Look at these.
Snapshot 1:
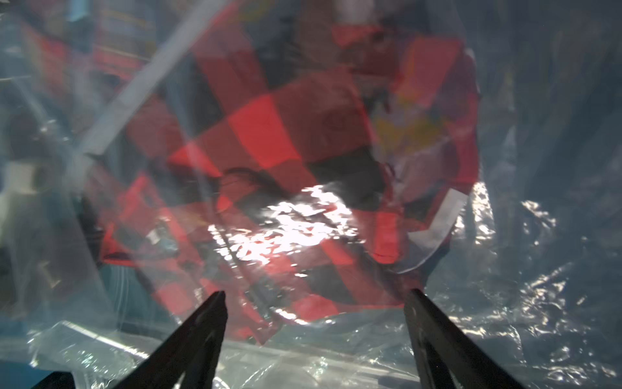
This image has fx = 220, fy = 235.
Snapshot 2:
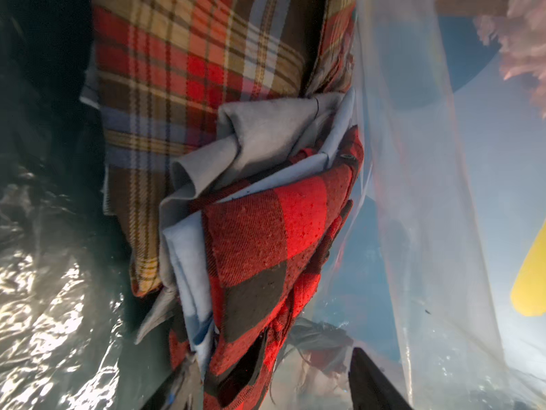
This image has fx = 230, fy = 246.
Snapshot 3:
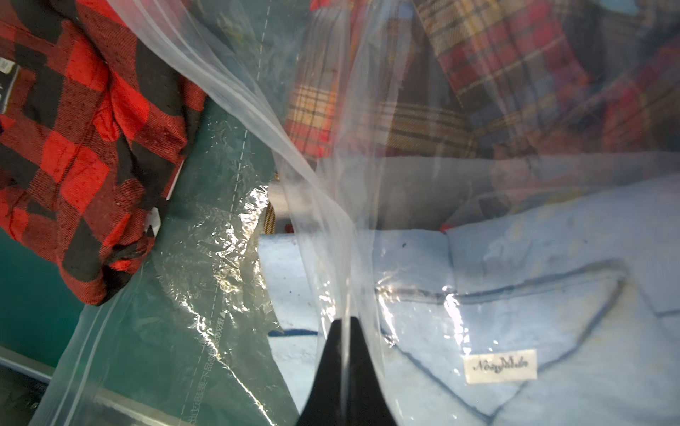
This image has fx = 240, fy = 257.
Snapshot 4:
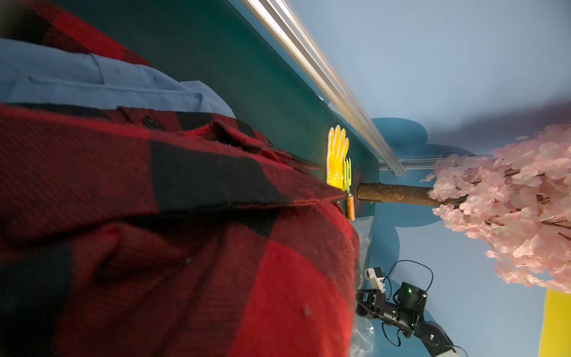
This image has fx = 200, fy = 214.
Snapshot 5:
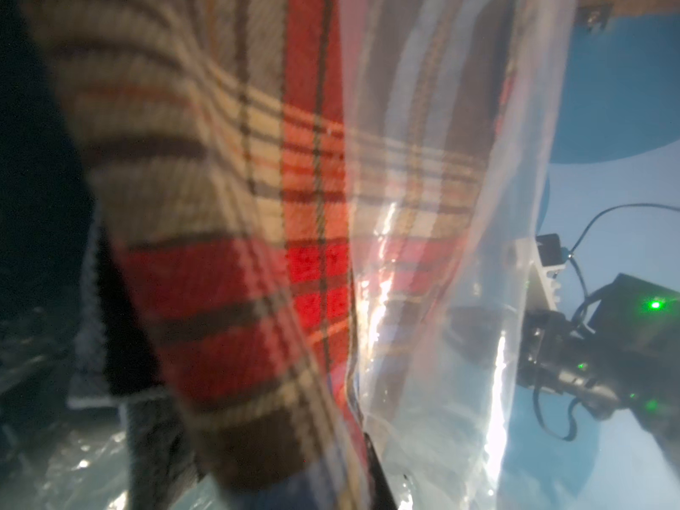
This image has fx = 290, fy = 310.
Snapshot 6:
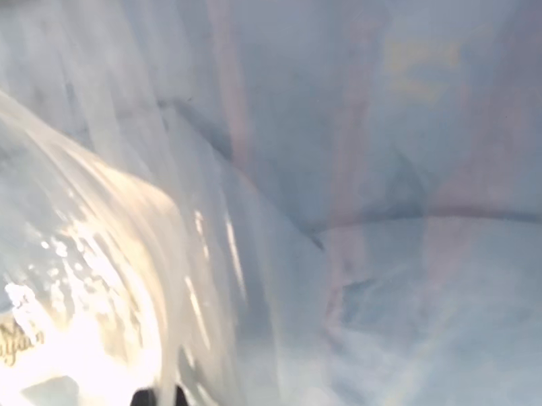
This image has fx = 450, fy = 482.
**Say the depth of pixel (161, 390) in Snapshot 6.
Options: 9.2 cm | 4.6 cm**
9.2 cm

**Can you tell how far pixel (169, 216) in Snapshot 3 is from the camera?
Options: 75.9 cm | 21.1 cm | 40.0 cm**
21.1 cm

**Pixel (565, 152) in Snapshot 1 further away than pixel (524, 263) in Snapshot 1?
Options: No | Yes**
No

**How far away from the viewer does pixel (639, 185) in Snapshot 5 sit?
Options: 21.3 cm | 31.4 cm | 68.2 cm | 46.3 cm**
46.3 cm

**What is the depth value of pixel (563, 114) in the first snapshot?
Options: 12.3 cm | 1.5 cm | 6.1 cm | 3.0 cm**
12.3 cm

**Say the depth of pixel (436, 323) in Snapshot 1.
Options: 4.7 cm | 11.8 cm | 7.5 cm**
7.5 cm

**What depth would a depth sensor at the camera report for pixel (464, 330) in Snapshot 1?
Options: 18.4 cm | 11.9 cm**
18.4 cm

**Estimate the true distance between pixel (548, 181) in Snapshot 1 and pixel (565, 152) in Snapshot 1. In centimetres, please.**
1.7 cm

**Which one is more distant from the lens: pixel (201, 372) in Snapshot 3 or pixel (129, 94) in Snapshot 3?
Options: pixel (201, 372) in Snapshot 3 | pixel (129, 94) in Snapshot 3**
pixel (201, 372) in Snapshot 3

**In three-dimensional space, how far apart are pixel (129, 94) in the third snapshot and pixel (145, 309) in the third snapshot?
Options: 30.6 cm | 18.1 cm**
18.1 cm

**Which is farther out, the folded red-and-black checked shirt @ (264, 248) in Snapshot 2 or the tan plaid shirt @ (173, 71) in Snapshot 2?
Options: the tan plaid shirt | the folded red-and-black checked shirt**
the folded red-and-black checked shirt

